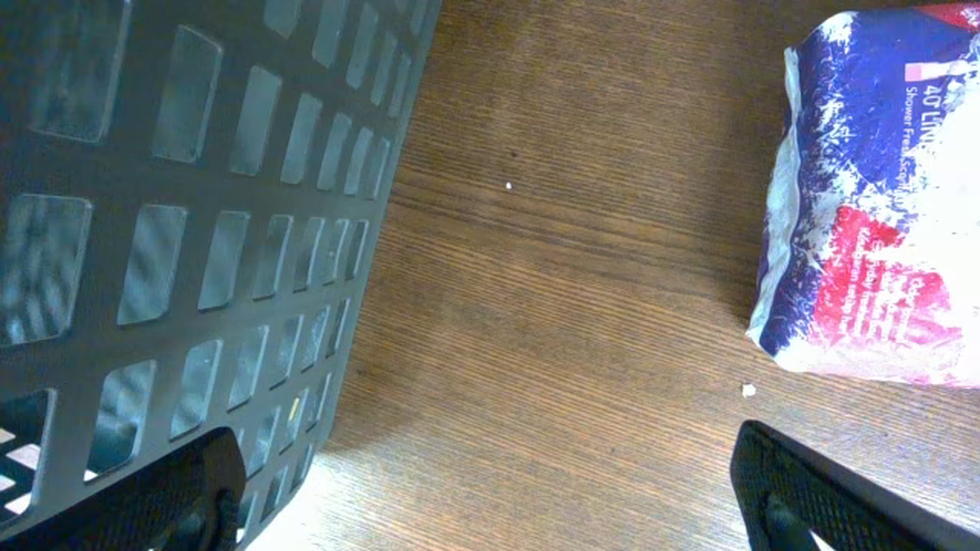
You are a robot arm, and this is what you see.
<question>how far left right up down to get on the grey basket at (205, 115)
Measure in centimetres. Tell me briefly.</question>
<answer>Go 6.4 centimeters left and 5.6 centimeters up.</answer>
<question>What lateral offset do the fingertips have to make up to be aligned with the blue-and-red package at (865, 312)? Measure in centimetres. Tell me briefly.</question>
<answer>Estimate: 13.2 centimeters right.</answer>
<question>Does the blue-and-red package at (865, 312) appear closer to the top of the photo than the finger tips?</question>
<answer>Yes.</answer>
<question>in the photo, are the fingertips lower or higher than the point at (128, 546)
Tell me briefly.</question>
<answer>The fingertips are higher in the photo.</answer>
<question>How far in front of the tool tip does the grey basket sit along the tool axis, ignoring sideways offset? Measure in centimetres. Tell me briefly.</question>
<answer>The grey basket is 4.6 centimeters ahead.</answer>
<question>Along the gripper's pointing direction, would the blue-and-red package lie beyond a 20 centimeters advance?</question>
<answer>no</answer>
